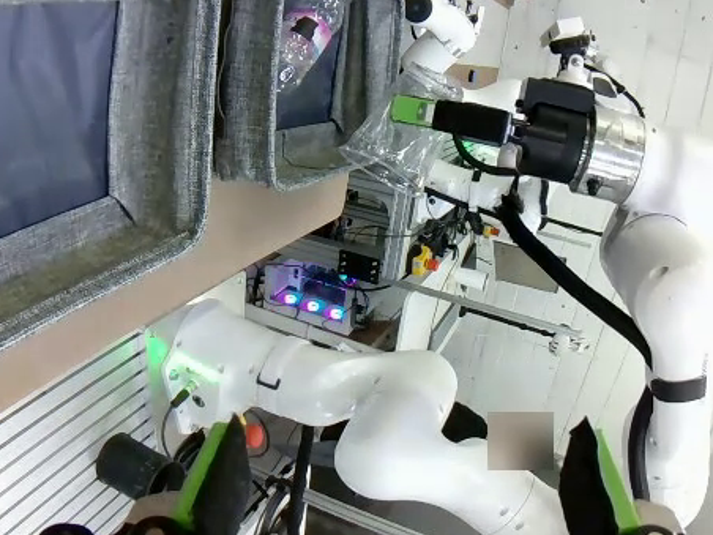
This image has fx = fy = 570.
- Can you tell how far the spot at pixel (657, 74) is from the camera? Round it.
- The spot at pixel (657, 74) lies at roughly 268 cm from the camera.
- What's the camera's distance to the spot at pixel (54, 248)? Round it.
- The spot at pixel (54, 248) has a depth from the camera of 39 cm.
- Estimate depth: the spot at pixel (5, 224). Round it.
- From where the picture was taken, the spot at pixel (5, 224) is about 34 cm away.
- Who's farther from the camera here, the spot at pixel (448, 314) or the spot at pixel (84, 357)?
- Out of the spot at pixel (448, 314) and the spot at pixel (84, 357), the one further from the camera is the spot at pixel (448, 314).
